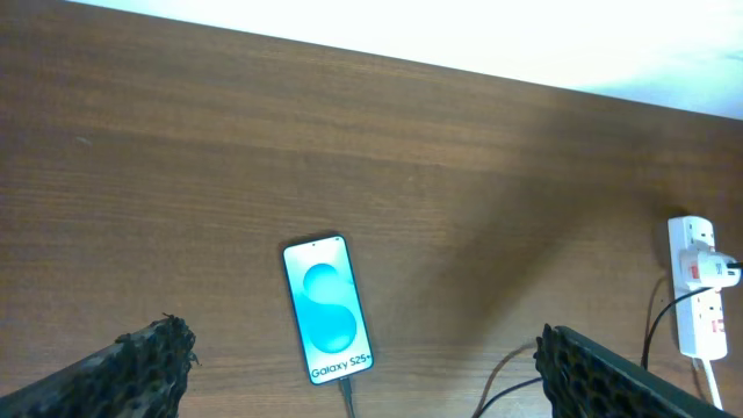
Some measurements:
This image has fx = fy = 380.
**Question:** Let me know the length of the phone at (326, 302).
(a) 6.3 in (b) 3.2 in
**Answer:** (a) 6.3 in

**Question:** What gripper opening do I need for the phone at (326, 302)?
(a) 1.4 in (b) 3.0 in
**Answer:** (b) 3.0 in

**Question:** From this vantage point, how far off is the phone at (326, 302)?
(a) 29.7 in (b) 17.2 in
**Answer:** (b) 17.2 in

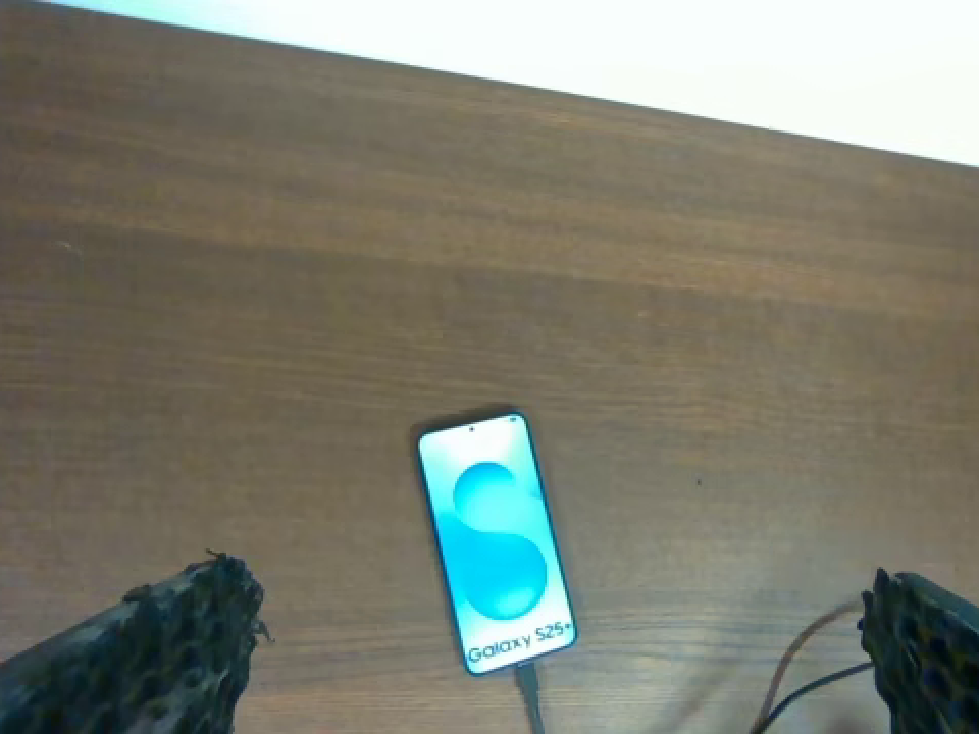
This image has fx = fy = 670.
**Question:** From this vantage point, how far off is the phone at (512, 610)?
(a) 37.1 in (b) 16.9 in
**Answer:** (b) 16.9 in

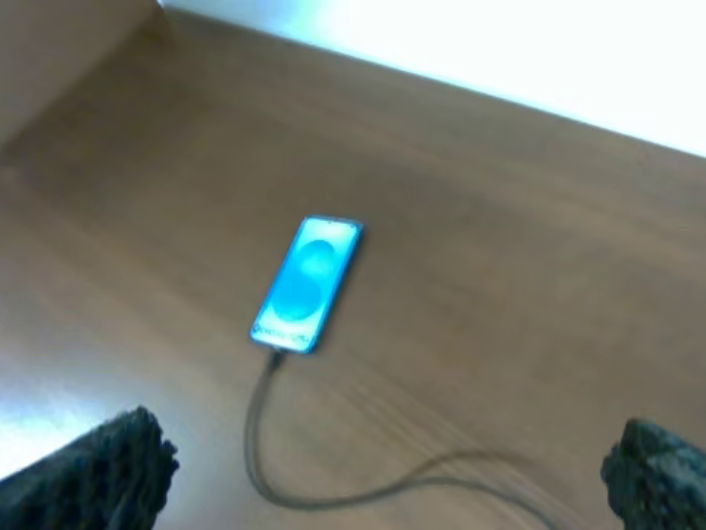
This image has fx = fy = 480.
**Question:** From this vantage point, how far off is the phone at (297, 306)?
(a) 8.2 in (b) 12.9 in (c) 20.1 in (d) 5.3 in
**Answer:** (c) 20.1 in

